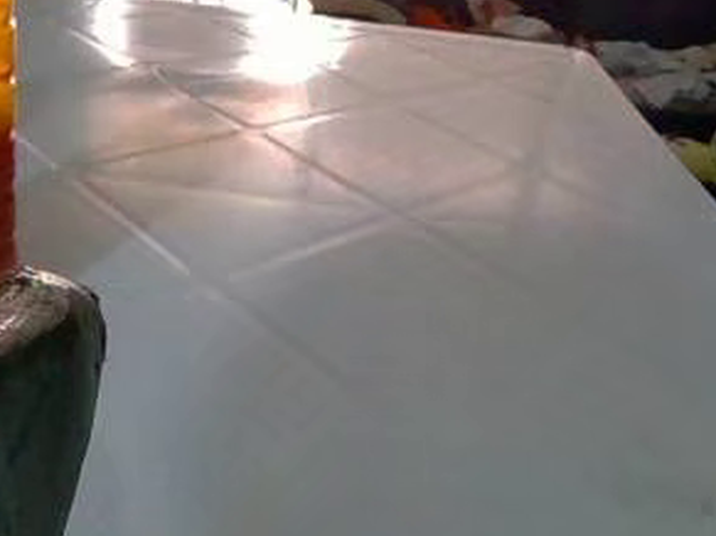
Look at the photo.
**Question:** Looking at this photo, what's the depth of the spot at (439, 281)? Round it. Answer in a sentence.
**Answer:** It's roughly 15 in from the lens.

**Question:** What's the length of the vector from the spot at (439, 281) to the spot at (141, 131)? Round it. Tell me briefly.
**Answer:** Just about 7 in.

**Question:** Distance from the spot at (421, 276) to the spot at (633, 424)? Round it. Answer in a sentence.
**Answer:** They're about 4 in apart.

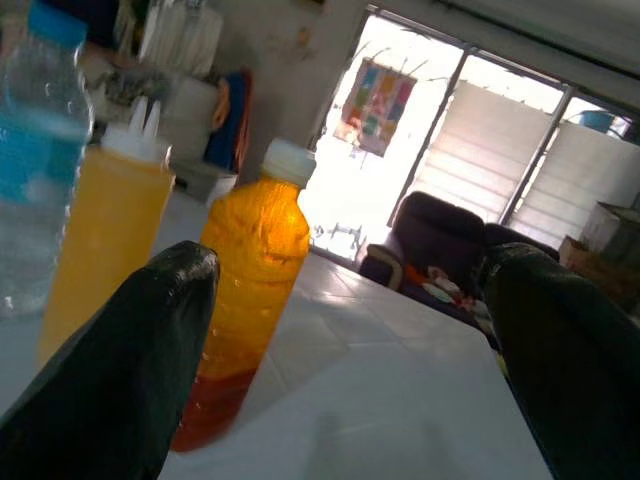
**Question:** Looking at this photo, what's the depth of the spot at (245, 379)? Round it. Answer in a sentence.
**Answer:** It's roughly 10 in from the lens.

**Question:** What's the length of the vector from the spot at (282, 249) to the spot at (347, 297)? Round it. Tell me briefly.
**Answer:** Just about 17 in.

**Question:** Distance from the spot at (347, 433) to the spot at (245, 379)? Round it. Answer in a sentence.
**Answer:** They're about 5 in apart.

